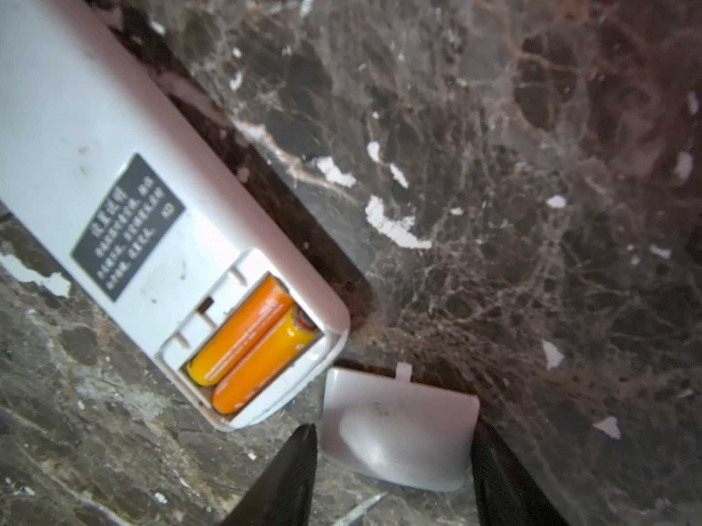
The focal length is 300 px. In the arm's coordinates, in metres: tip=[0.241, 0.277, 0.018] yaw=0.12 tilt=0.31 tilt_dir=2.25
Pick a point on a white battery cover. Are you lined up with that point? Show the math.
White battery cover: at (401, 410)
Where the gripper would land: (387, 442)
Error right in the picture ≈ 0.005 m
Error up in the picture ≈ 0.014 m
Picture right, in the arm's axes = (cos(yaw), sin(yaw)) = (cos(0.12), sin(0.12)) = (0.993, 0.120)
Picture up, in the arm's axes = (-sin(yaw), cos(yaw)) = (-0.120, 0.993)
Move = error right × picture right + error up × picture up = 0.005 × (0.993, 0.120) + 0.014 × (-0.120, 0.993) = (0.003, 0.015) m
New position = tip + move = (0.241, 0.277) + (0.003, 0.015) = (0.244, 0.292) m
Distance to move = √(0.003² + 0.015²) = 0.015 m
Lined up (within 0.02 m)? 0.015 < 0.02, so yes
